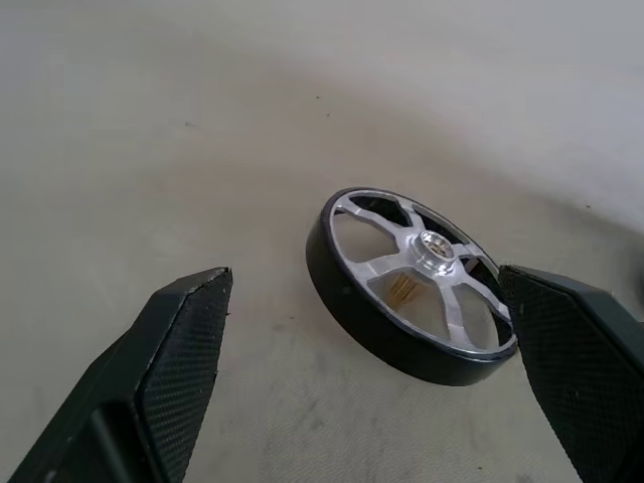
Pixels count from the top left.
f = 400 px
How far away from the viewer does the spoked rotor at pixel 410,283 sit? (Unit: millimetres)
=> Around 145 millimetres.
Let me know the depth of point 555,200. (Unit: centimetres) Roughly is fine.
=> I'd say 23 centimetres.
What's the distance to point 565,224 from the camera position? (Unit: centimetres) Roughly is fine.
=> Estimated at 22 centimetres.
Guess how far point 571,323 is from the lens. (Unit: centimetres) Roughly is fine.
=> It's about 7 centimetres away.
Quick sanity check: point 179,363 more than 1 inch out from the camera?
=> yep
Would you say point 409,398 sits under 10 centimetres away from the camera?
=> nope
